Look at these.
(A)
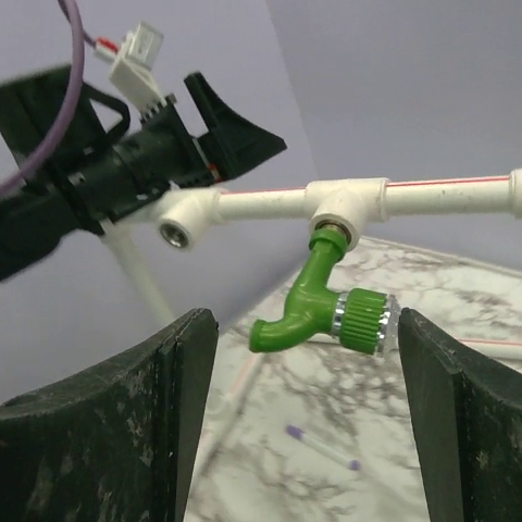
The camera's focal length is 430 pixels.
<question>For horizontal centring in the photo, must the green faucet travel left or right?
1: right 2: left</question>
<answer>2</answer>
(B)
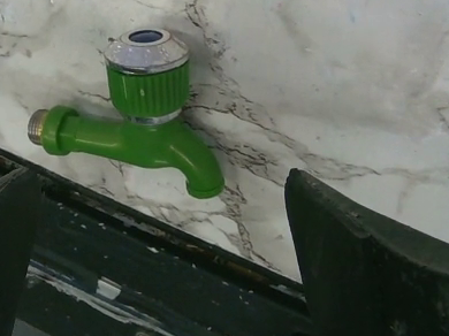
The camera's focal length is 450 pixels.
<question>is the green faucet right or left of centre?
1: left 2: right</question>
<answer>1</answer>
